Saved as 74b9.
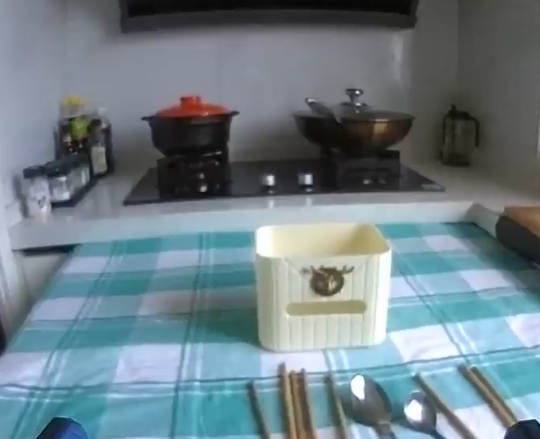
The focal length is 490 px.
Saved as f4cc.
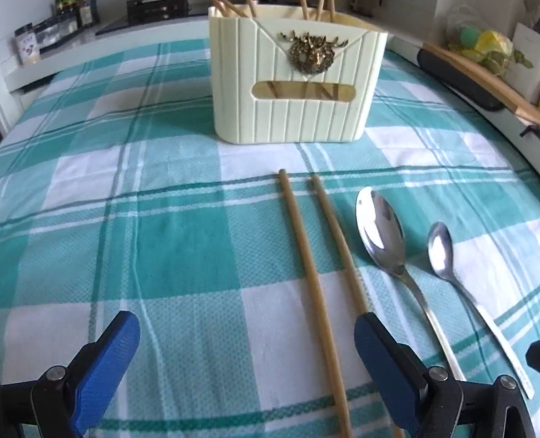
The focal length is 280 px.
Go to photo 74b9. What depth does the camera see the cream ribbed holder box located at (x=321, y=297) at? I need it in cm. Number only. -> 57.2
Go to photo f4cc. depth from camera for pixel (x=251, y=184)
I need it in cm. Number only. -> 23.0
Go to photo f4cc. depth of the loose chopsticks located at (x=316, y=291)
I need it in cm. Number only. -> 16.9
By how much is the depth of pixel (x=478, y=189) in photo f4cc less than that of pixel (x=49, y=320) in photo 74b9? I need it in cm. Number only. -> 41.9
